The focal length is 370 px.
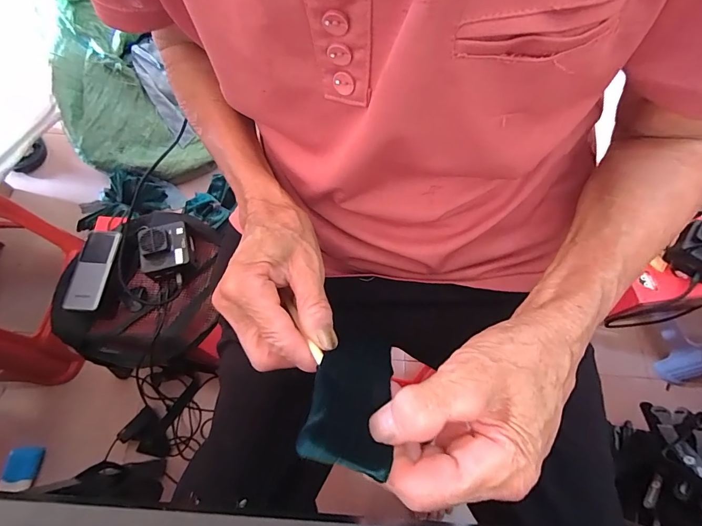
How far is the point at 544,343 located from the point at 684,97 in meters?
0.144

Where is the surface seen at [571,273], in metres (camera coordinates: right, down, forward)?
(0.132, 0.006, 0.224)

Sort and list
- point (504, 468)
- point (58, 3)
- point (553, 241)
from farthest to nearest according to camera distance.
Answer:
point (58, 3)
point (553, 241)
point (504, 468)

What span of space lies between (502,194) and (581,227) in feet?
0.192

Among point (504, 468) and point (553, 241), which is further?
point (553, 241)

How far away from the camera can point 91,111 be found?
0.924 meters

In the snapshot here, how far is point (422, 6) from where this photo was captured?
0.149 m

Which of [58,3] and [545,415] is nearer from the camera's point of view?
[545,415]

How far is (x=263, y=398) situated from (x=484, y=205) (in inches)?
10.29

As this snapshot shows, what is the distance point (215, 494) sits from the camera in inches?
12.63

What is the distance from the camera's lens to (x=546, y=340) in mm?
182

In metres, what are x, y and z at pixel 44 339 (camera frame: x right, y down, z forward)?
(-0.664, 0.166, 0.798)

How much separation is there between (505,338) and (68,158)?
1444 mm

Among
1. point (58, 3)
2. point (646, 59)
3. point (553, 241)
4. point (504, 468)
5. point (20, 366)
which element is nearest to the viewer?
point (504, 468)

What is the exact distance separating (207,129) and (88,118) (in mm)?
847

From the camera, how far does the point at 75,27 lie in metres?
0.914

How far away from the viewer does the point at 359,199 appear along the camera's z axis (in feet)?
0.930

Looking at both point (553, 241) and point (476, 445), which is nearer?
point (476, 445)

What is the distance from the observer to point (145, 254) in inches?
22.40

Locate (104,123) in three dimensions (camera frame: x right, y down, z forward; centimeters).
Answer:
(-63.0, -35.6, 93.3)

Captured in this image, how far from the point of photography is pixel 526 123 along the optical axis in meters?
0.202

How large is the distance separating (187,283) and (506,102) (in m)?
0.556

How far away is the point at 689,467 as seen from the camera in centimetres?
59.1
